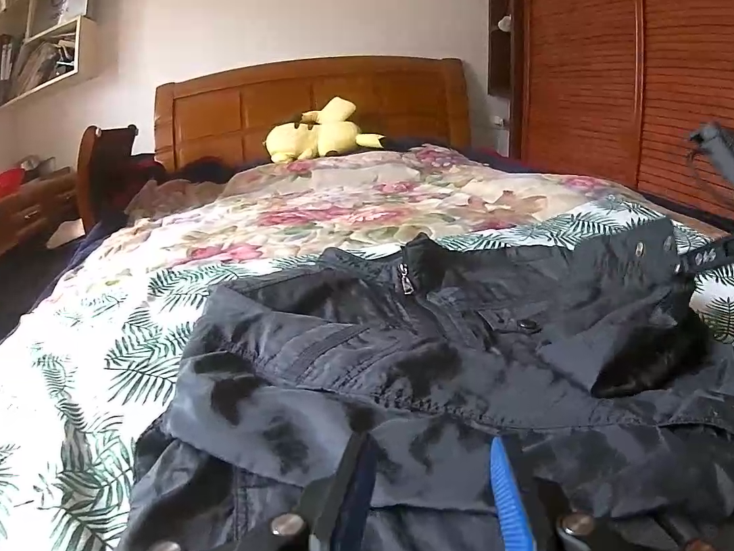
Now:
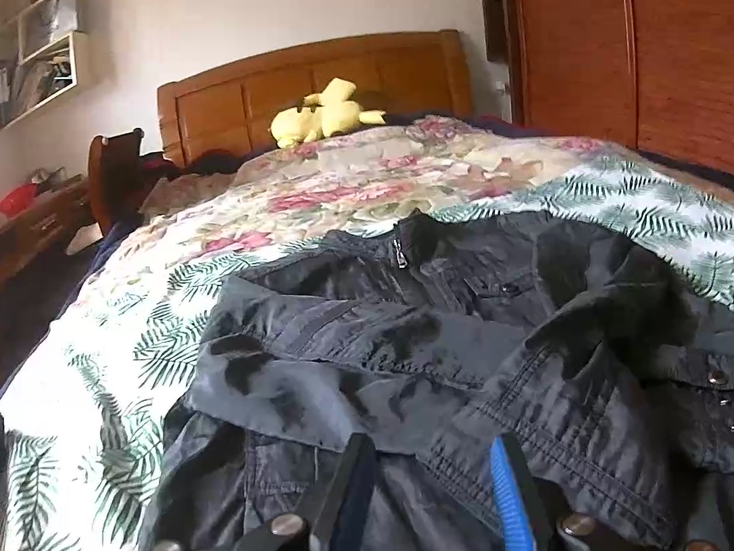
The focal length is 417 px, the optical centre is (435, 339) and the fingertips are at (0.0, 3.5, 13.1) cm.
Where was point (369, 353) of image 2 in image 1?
[382, 387]
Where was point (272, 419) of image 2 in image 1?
[267, 457]
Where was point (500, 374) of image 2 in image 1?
[532, 419]
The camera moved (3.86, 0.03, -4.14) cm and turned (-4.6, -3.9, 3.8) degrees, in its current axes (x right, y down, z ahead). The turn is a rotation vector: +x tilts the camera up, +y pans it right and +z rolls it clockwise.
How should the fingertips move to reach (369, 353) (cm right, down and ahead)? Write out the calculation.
In image 1: (382, 387)
Lens distortion: small
Corrected for the turn = (382, 387) rotated by (4.6, 3.9, -3.8) degrees = (413, 356)
Parallax in x = 413 - 369 = 44 px
Pixels from centre = 413 - 435 = -22 px
Depth = (focal length × move right - pixels from centre × move ahead) / parallax = (417 × 3.86 - (-22) × (-4.14)) / 44 = (1609.62 - 91.08) / 44 = 1518.54 / 44 = 34.5 cm
Right of the camera = (x - centre x) × depth / focal length = (369 - 435) × 34.5 / 417 = -5.5 cm
Down from the camera = (y - centre y) × depth / focal length = (353 - 339) × 34.5 / 417 = 1.2 cm
Offset = (right, down, depth) - fingertips = (-5.5, 1.2, 34.5) - (0.0, 3.5, 13.1) = (-5.5, -2.3, 21.4) cm
If I closed now, would that point be between the fingertips? no
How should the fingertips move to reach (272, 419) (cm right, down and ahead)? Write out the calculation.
In image 1: (267, 457)
Lens distortion: significant, but it mostly cancels in the depth
Corrected for the turn = (267, 457) rotated by (4.6, 3.9, -3.8) degrees = (309, 429)
Parallax in x = 309 - 272 = 37 px
Pixels from centre = 309 - 435 = -126 px
Depth = (focal length × move right - pixels from centre × move ahead) / parallax = (417 × 3.86 - (-126) × (-4.14)) / 37 = (1609.62 - 521.64) / 37 = 1087.98 / 37 = 29.4 cm
Right of the camera ≈ -12.3 cm
Down from the camera ≈ 6.1 cm
Offset = (right, down, depth) - fingertips = (-12.3, 6.1, 29.4) - (0.0, 3.5, 13.1) = (-12.3, 2.6, 16.3) cm
If I closed now, would that point be between the fingertips? no
